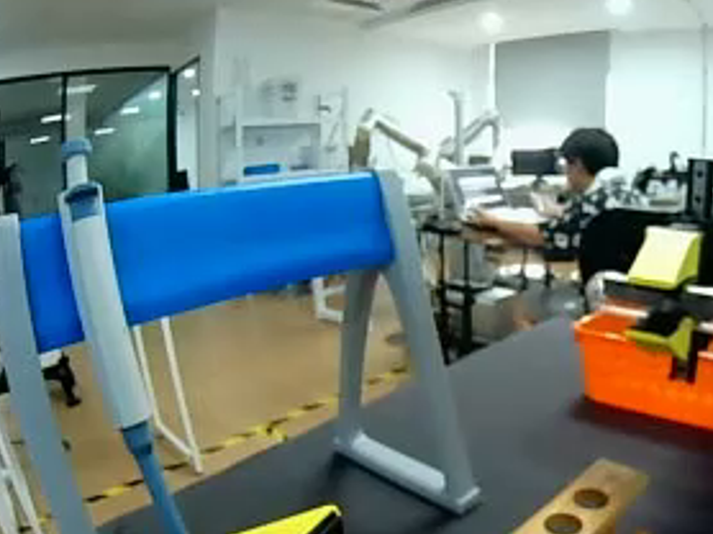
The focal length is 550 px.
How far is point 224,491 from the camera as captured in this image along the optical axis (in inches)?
18.66

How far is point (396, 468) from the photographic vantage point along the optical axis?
0.465 m

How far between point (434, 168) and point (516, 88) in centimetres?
369.0

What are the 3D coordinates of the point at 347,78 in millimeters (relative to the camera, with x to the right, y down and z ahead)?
(-182, -1883, 5320)

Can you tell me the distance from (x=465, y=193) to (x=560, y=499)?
2.228 m

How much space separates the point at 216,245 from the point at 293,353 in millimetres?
2869

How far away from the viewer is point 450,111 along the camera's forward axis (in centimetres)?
614.9

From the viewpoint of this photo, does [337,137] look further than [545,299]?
Yes

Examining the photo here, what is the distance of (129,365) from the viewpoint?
0.837ft

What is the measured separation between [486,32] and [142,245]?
6.001 m

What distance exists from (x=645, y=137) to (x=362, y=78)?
2944 millimetres

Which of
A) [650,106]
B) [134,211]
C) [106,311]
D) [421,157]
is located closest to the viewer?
[106,311]

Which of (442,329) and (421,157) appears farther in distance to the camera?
(421,157)

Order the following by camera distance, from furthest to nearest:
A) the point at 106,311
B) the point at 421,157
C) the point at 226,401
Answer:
the point at 421,157 > the point at 226,401 > the point at 106,311

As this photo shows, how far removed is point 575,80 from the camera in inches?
210.65

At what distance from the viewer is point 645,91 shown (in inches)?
187.14

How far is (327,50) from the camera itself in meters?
5.150

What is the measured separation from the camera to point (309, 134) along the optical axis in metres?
5.132

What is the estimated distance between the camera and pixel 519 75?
19.353ft

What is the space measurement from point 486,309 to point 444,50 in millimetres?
4240

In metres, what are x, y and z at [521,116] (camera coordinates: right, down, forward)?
(1.829, -1.770, 5.962)

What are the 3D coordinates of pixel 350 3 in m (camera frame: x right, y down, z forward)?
(-0.210, -2.334, 4.531)

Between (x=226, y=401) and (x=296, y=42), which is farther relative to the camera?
(x=296, y=42)
